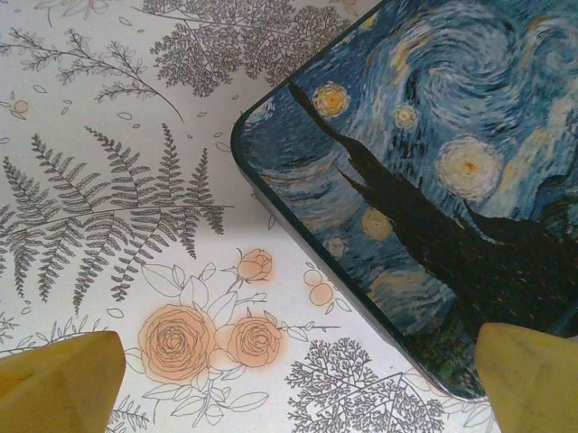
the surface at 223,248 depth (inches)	7.6
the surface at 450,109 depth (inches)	5.0
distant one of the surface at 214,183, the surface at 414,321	surface at 214,183
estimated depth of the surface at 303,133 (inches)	4.9
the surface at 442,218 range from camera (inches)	4.8
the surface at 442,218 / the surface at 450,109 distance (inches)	1.6
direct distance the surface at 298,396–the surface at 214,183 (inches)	4.8
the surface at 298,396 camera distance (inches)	7.2
